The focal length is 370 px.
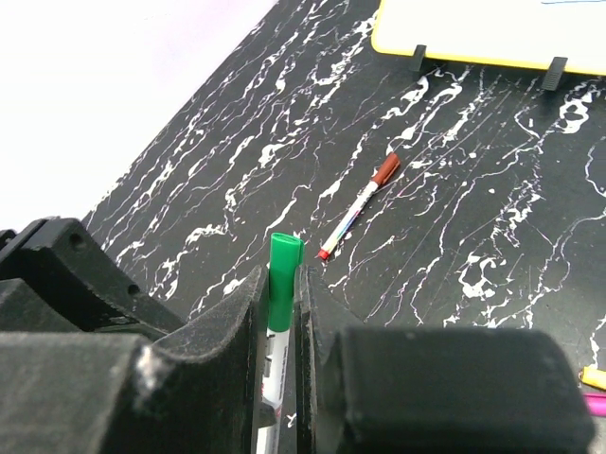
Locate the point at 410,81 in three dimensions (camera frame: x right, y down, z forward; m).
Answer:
(0.136, -0.189, 0.471)

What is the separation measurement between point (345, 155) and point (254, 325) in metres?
0.393

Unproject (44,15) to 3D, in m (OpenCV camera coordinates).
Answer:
(-0.359, -0.299, 0.512)

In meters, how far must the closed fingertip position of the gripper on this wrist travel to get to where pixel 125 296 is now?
0.071

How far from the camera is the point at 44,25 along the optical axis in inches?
20.32

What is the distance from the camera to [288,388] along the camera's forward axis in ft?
1.129

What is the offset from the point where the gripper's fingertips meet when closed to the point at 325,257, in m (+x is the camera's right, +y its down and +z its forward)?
(0.031, 0.012, 0.241)

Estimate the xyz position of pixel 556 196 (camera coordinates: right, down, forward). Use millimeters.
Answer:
(226, -31, 330)

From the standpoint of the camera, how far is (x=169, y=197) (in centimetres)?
55.5

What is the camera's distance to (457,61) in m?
0.455

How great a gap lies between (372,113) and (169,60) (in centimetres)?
39.7

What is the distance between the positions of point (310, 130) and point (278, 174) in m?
0.077

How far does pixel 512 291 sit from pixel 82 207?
66.1 centimetres

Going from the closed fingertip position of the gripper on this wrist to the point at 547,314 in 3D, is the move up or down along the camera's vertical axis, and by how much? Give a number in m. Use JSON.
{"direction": "down", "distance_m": 0.049}

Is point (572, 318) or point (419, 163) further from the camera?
point (419, 163)

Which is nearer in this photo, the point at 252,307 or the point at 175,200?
the point at 252,307

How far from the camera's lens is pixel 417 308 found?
0.332m

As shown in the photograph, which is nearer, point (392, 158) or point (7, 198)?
point (392, 158)

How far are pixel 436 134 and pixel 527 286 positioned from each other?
19.2cm

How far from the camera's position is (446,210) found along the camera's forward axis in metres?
0.367

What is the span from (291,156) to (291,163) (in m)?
0.012

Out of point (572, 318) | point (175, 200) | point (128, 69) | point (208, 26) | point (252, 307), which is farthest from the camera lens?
point (208, 26)

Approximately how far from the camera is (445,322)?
0.318m

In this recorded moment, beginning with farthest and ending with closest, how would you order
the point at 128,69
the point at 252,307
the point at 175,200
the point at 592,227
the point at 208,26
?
the point at 208,26 > the point at 128,69 > the point at 175,200 > the point at 592,227 > the point at 252,307

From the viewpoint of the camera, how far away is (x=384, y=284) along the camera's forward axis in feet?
1.165

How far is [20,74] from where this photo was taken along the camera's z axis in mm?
519

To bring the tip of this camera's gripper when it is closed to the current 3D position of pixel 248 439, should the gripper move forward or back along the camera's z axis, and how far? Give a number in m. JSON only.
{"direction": "back", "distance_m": 0.072}
